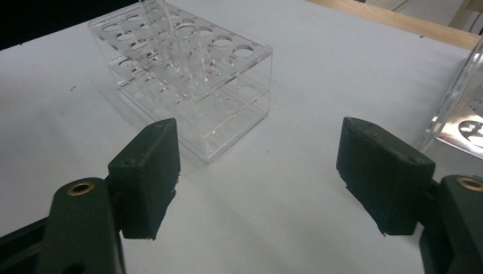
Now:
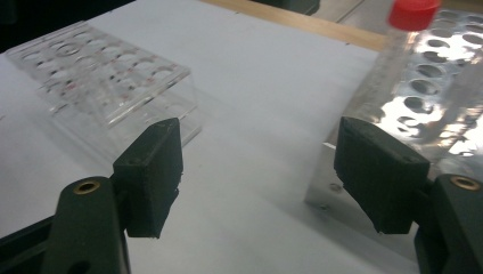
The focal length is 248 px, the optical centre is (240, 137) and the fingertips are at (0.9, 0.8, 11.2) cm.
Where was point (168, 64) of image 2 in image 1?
[248, 43]
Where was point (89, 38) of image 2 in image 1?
[163, 13]
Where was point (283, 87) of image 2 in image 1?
[352, 78]
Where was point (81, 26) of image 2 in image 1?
[154, 1]
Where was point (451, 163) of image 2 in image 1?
out of view
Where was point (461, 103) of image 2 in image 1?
out of view
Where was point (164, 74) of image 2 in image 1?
[246, 53]
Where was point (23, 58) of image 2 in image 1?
[103, 29]
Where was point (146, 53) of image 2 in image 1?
[223, 30]
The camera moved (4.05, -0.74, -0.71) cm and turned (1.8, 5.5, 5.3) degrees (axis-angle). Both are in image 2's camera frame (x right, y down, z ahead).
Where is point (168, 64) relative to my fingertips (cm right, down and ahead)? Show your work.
In image 1: (248, 43)
Lens distortion: small
Without the rotation = (248, 43) rotated by (-1.8, -5.5, -5.3) degrees = (216, 52)
Disparity in x = 216 - 168 = 48 px
Pixels from centre = 216 - 240 = -24 px
Depth = (focal length * move right - pixels from centre * move ahead) / disparity = (248 * 4.05 - (-24) * (-0.71)) / 48 = (1004.4 - 17.04) / 48 = 987.36 / 48 = 20.6 cm
Right of the camera = (x - centre x) * depth / focal length = (168 - 240) * 20.6 / 248 = -6.0 cm
Down from the camera = (y - centre y) * depth / focal length = (64 - 137) * 20.6 / 248 = -6.1 cm
From the fingertips = (right, down, depth) - fingertips = (-6.0, -6.1, 20.6) - (0.9, 0.8, 11.2) = (-6.9, -6.9, 9.4) cm
Is that point where the fingertips would close? no
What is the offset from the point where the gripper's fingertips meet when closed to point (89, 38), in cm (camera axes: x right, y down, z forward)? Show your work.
In image 1: (163, 13)
Lens distortion: small
Without the rotation = (163, 13) rotated by (-1.8, -5.5, -5.3) degrees = (126, 27)
Disparity in x = 126 - 89 = 37 px
Pixels from centre = 126 - 240 = -114 px
Depth = (focal length * move right - pixels from centre * move ahead) / disparity = (248 * 4.05 - (-114) * (-0.71)) / 37 = (1004.4 - 80.94) / 37 = 923.46 / 37 = 25.0 cm
Right of the camera: about -15.4 cm
Down from the camera: about -10.1 cm
From the fingertips = (right, down, depth) - fingertips = (-15.4, -10.1, 25.0) - (0.9, 0.8, 11.2) = (-16.3, -10.9, 13.8) cm
Is that point where the fingertips would close? no
